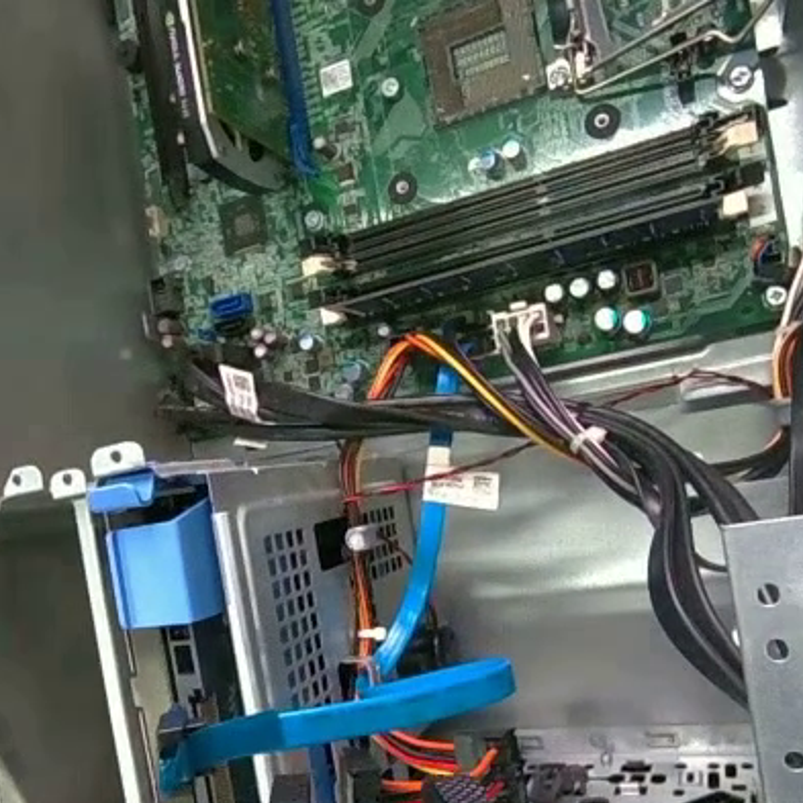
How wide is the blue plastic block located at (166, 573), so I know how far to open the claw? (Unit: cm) 2.8
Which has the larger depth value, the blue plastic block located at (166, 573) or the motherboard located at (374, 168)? motherboard
